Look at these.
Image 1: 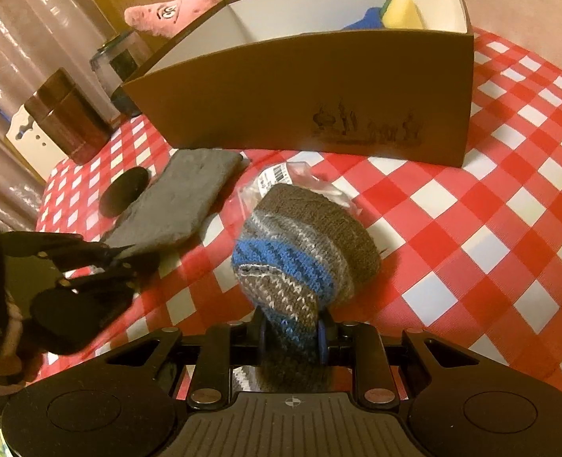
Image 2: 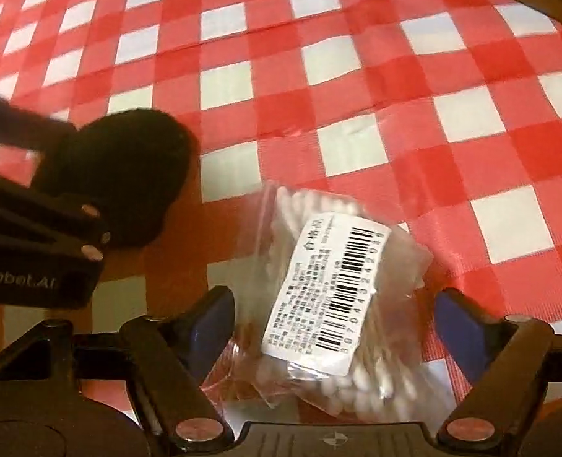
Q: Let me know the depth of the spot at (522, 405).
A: 6.3 cm.
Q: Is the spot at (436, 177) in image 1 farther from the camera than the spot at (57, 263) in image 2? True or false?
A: True.
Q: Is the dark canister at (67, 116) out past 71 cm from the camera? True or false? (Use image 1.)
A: False.
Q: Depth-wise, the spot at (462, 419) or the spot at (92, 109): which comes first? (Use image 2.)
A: The spot at (462, 419).
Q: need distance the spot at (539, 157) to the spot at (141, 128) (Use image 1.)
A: 55.2 cm.
